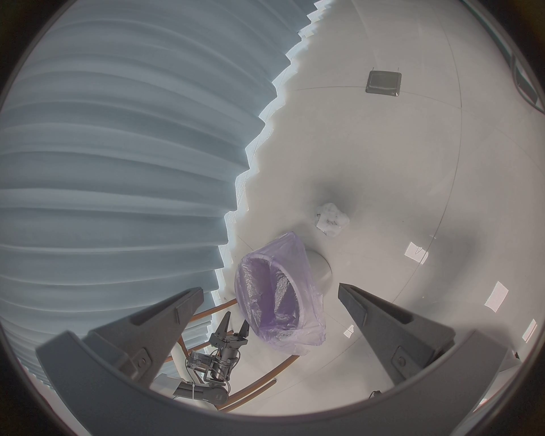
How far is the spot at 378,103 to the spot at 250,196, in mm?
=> It comes to 636 mm.
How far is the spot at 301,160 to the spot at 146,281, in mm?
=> It comes to 917 mm.
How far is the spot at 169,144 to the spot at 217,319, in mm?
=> It comes to 1199 mm.
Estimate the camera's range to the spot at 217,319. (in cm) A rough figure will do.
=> Depth: 98 cm.
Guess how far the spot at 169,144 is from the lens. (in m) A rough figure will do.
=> 0.44 m.
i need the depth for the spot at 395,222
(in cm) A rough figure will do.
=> Around 33 cm.
